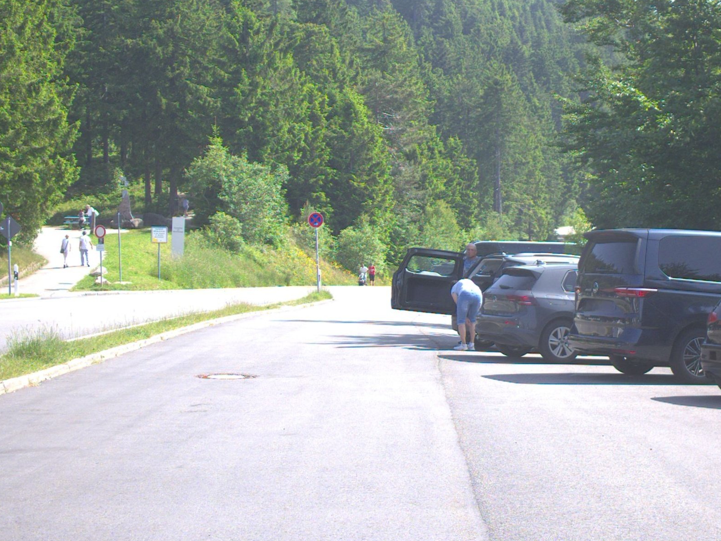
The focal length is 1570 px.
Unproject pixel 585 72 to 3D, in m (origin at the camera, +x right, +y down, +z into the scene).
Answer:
(5.83, -5.09, 40.55)

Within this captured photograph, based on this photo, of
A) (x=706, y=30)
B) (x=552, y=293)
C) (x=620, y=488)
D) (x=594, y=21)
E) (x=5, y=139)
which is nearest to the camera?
(x=620, y=488)

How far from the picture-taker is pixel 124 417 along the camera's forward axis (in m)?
14.3

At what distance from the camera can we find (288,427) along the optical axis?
44.6 ft

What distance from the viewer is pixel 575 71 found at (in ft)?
133

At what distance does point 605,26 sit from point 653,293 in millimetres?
22647

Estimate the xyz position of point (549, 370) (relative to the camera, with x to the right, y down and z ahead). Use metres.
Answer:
(2.53, 1.33, 20.94)

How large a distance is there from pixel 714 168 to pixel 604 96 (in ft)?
38.2

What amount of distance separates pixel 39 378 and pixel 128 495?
329 inches

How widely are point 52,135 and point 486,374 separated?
52.3 m

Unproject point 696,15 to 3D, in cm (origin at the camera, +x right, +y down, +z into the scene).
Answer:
(662, -498, 3080)

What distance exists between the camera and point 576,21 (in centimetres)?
3925

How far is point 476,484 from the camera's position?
10117 mm

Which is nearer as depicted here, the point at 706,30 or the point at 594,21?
the point at 706,30

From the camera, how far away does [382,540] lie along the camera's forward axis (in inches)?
327

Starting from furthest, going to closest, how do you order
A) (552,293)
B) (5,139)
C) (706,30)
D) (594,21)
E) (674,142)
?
(5,139), (594,21), (706,30), (674,142), (552,293)

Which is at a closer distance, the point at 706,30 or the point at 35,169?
the point at 706,30

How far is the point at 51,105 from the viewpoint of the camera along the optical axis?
7008cm

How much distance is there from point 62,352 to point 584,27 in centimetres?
2461

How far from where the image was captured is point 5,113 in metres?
67.3

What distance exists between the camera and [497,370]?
67.6 ft

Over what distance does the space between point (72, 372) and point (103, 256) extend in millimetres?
61200

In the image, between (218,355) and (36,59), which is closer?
(218,355)
